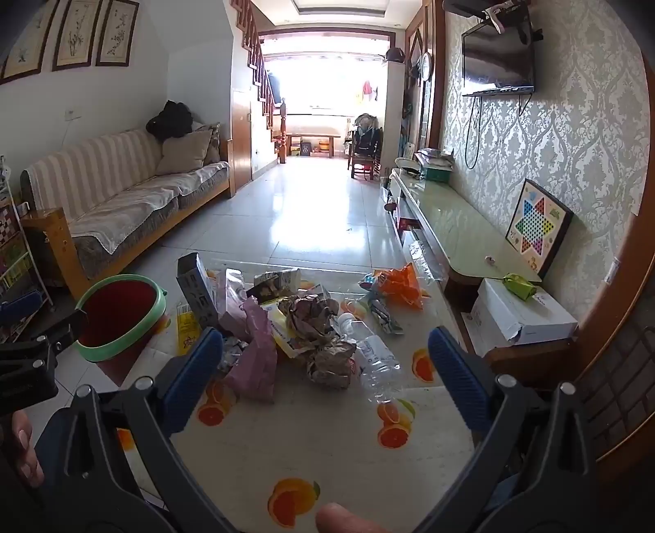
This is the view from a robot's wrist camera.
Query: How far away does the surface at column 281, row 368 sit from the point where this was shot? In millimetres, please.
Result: About 353 mm from the camera.
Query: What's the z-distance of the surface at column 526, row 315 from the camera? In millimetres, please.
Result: 488 mm, roughly.
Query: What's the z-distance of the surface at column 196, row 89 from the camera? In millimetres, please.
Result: It's about 1875 mm away.
